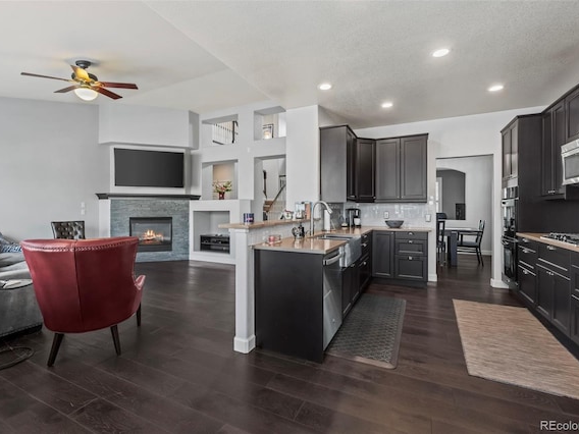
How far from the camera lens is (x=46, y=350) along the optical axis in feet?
7.94

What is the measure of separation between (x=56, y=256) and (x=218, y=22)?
2.28 meters

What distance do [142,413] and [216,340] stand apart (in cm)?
100

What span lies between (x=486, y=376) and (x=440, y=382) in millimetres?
390

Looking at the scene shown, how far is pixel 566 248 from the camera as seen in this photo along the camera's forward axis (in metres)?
2.65

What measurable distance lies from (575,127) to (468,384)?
294 cm

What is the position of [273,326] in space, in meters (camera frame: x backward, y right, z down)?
(-2.48, -0.14, 0.98)

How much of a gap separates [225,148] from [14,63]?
3.76 m

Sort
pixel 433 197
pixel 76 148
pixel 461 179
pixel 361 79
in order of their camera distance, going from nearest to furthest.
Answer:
pixel 361 79 → pixel 433 197 → pixel 76 148 → pixel 461 179

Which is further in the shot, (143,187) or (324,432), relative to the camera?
(143,187)

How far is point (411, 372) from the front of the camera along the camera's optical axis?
2192mm

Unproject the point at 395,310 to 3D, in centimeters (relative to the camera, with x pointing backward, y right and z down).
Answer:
(-354, 131, 117)

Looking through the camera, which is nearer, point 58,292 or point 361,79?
point 58,292

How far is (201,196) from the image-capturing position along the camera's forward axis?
279 inches

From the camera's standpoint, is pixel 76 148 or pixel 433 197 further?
pixel 76 148

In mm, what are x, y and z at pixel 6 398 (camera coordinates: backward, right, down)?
(-1791, -1878, 1207)

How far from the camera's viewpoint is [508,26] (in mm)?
2472

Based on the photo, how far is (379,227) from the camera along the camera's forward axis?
5.24 m

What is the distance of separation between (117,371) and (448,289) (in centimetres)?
449

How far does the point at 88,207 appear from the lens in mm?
6195

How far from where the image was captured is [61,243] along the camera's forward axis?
80.4 inches

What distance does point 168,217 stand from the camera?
6.81m

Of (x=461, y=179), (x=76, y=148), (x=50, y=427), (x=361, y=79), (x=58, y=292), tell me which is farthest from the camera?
(x=461, y=179)
